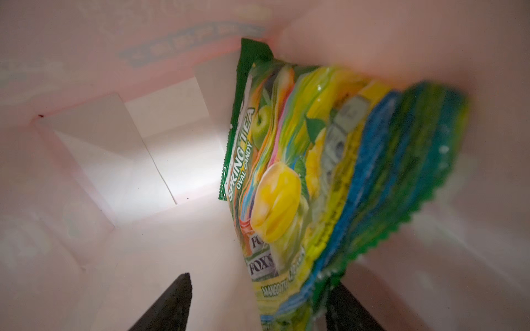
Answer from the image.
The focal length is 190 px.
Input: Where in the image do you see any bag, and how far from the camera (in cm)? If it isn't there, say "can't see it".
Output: column 129, row 160, 19cm
